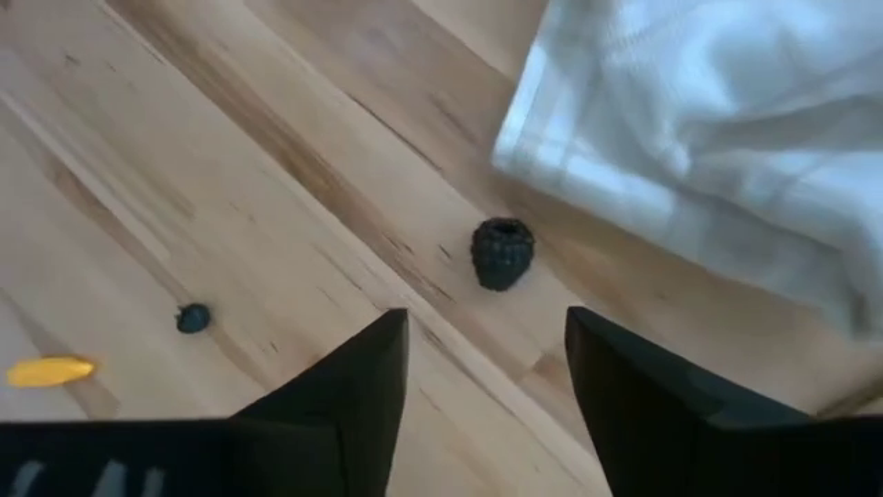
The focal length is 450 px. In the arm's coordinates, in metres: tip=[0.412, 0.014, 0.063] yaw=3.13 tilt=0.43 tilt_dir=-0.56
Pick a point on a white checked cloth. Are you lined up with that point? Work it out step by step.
White checked cloth: at (694, 123)
Going straight down, the gripper lands at: (539, 276)
Error right in the image ≈ 0.046 m
Error up in the image ≈ 0.053 m
Image right, in the arm's axes = (cos(yaw), sin(yaw)) = (cos(3.13), sin(3.13)) = (-1.000, 0.012)
Image up, in the arm's axes = (-sin(yaw), cos(yaw)) = (-0.012, -1.000)
Move = error right * image right + error up * image up = 0.046 * (-1.000, 0.012) + 0.053 * (-0.012, -1.000) = (-0.047, -0.052) m
New position = tip + move = (0.412, 0.014) + (-0.047, -0.052) = (0.365, -0.038) m
Distance to move = sqrt((-0.047)^2 + (-0.052)^2) = 0.070 m
Lined up (within 0.02 m)? 0.070 >= 0.02, so no
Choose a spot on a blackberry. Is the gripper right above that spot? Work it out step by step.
Blackberry: at (501, 236)
Going straight down, the gripper lands at: (539, 276)
Error right in the image ≈ -0.011 m
Error up in the image ≈ 0.017 m
Image right, in the arm's axes = (cos(yaw), sin(yaw)) = (cos(3.13), sin(3.13)) = (-1.000, 0.012)
Image up, in the arm's axes = (-sin(yaw), cos(yaw)) = (-0.012, -1.000)
Move = error right * image right + error up * image up = -0.011 * (-1.000, 0.012) + 0.017 * (-0.012, -1.000) = (0.011, -0.017) m
New position = tip + move = (0.412, 0.014) + (0.011, -0.017) = (0.423, -0.003) m
Distance to move = sqrt(0.011^2 + (-0.017)^2) = 0.02025 m
Lined up (within 0.02 m)? 0.02025 >= 0.02, so no
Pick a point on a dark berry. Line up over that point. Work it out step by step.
Dark berry: at (195, 318)
Going straight down, the gripper lands at: (539, 276)
Error right in the image ≈ -0.162 m
Error up in the image ≈ -0.030 m
Image right, in the arm's axes = (cos(yaw), sin(yaw)) = (cos(3.13), sin(3.13)) = (-1.000, 0.012)
Image up, in the arm's axes = (-sin(yaw), cos(yaw)) = (-0.012, -1.000)
Move = error right * image right + error up * image up = -0.162 * (-1.000, 0.012) + (-0.030) * (-0.012, -1.000) = (0.162, 0.028) m
New position = tip + move = (0.412, 0.014) + (0.162, 0.028) = (0.574, 0.042) m
Distance to move = sqrt(0.162^2 + 0.028^2) = 0.164 m
Lined up to begin with (within 0.02 m)? 0.164 >= 0.02, so no
